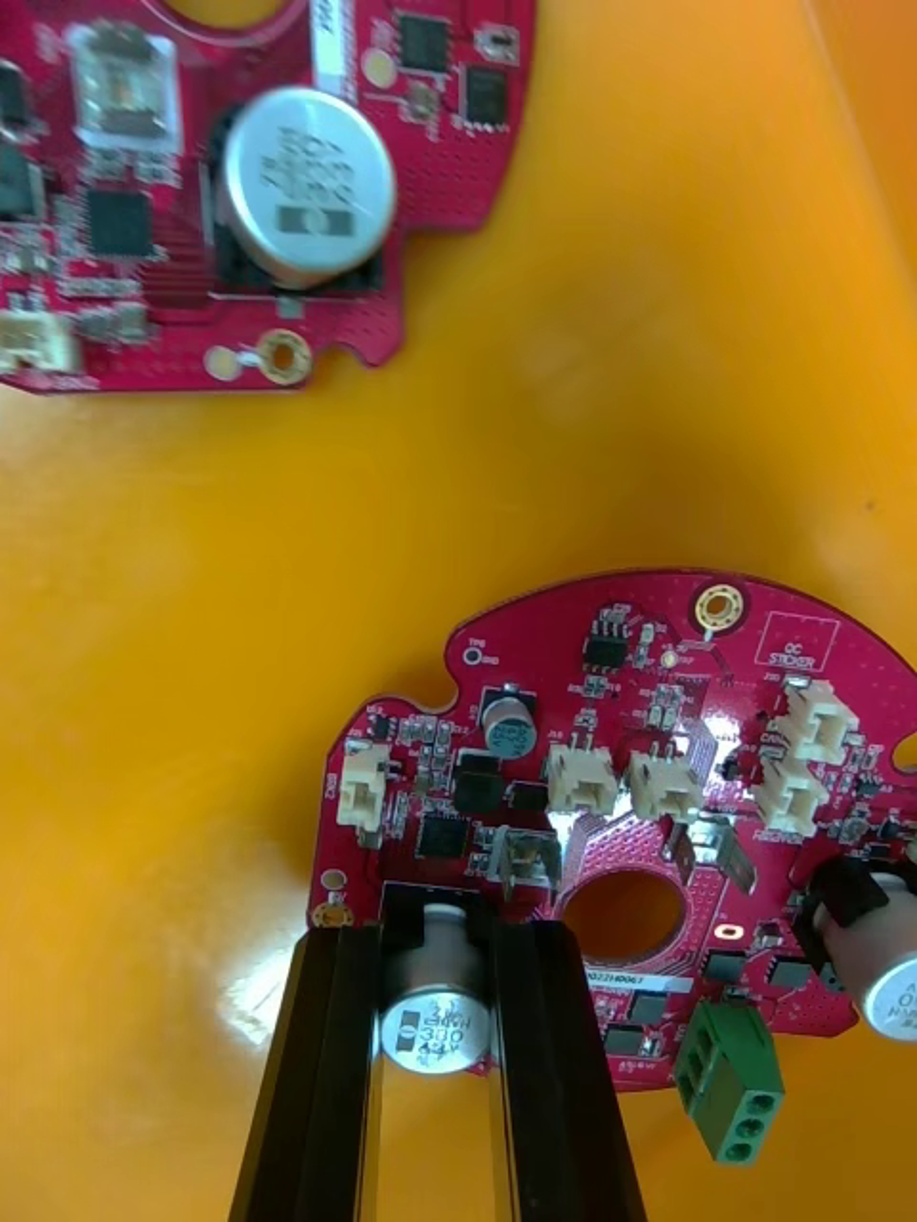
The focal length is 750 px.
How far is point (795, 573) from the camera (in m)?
0.119
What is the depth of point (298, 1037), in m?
0.082
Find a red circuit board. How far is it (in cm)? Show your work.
Pixel: (725, 707)
Opposite edges: (349, 724), (811, 873)
Apparent size = sqrt((811 - 349)^2 + (873 - 724)^2) = 485 px
Physical size ≈ 7.0 cm
Depth = focal length * physical size / apparent size = 750 * 7.0 / 485 = 10.8 cm
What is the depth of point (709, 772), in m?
0.103
